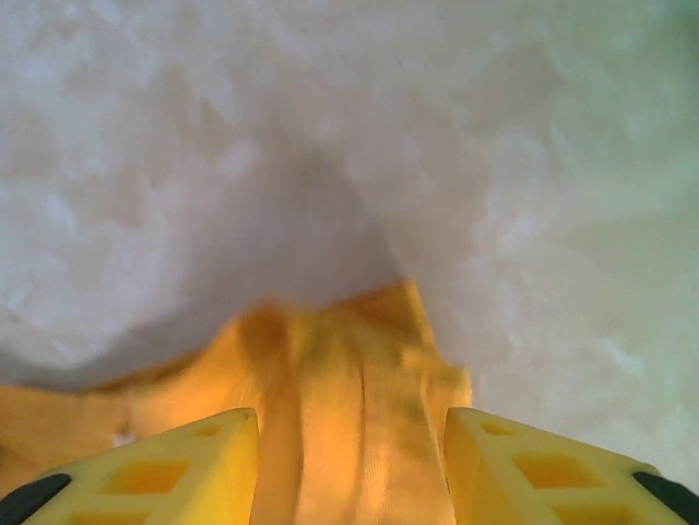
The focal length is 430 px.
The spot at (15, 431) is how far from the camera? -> I'd estimate 17.6 centimeters.
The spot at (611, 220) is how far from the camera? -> I'd estimate 15.2 centimeters.
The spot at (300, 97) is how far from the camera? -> I'd estimate 16.1 centimeters.
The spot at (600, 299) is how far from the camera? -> I'd estimate 15.5 centimeters.
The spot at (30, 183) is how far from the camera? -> I'd estimate 17.7 centimeters.
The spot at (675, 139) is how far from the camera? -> I'd estimate 14.7 centimeters.
